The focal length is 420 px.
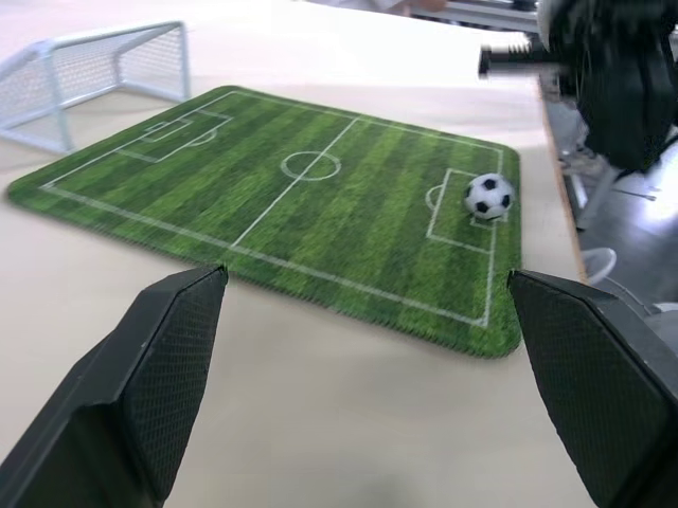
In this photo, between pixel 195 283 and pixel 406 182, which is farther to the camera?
pixel 406 182

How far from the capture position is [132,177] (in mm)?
221

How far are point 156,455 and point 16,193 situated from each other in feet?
0.64

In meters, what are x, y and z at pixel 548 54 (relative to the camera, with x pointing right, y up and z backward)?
(0.109, 0.105, -0.216)

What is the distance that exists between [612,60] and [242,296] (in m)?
0.18

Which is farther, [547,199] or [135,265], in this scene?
[547,199]

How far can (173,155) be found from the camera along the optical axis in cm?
24.4

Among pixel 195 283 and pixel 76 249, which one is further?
pixel 76 249

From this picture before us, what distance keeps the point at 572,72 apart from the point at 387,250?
13.1 centimetres

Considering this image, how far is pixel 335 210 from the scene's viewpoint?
0.695 ft

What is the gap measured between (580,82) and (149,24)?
0.812 feet

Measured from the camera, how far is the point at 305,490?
0.347ft

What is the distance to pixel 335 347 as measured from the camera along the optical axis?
0.14 m

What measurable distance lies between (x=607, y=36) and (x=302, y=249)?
0.520 feet

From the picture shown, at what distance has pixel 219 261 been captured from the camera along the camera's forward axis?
6.85 inches

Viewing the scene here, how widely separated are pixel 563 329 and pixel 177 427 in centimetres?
7.3

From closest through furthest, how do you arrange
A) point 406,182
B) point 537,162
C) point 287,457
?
point 287,457
point 406,182
point 537,162

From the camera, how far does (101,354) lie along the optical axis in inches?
2.48

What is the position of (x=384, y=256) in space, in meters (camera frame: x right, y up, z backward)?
(0.020, -0.001, -0.184)

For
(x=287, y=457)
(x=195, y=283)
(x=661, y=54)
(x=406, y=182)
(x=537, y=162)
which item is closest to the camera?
(x=195, y=283)

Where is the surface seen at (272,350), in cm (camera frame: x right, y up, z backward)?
(-2.2, -3.3, -14.2)

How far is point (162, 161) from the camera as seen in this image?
237 mm

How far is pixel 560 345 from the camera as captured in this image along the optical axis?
81 millimetres
